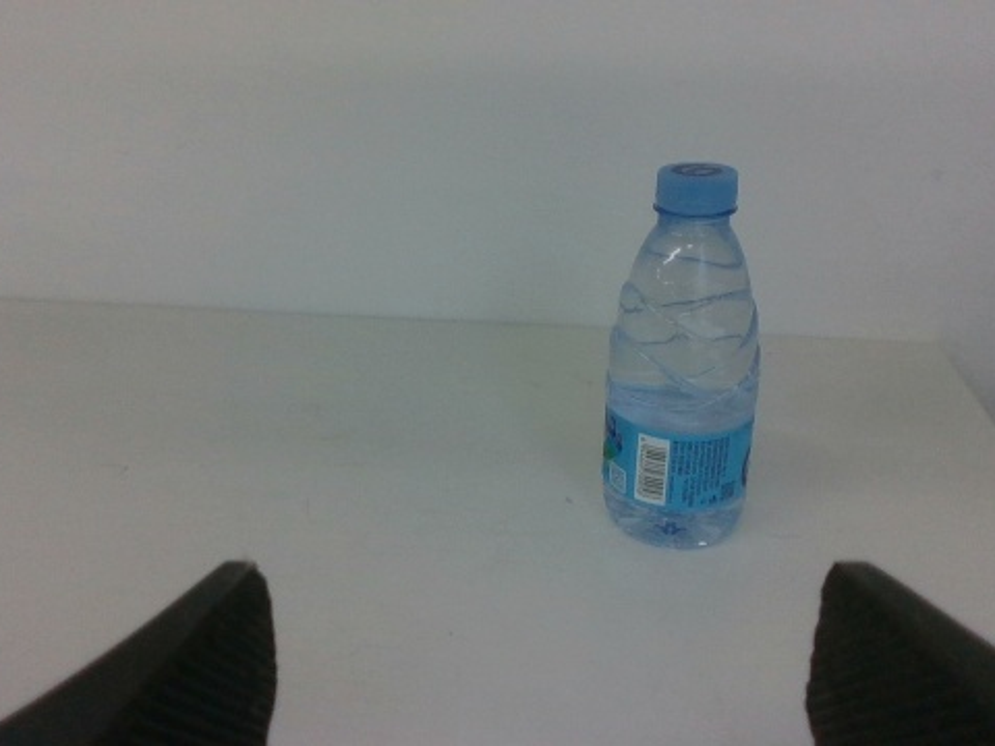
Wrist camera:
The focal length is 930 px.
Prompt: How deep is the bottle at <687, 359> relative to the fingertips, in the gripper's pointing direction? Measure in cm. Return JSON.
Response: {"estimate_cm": 26.0}

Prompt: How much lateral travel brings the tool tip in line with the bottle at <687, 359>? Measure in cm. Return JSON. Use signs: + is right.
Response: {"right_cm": 7.0}

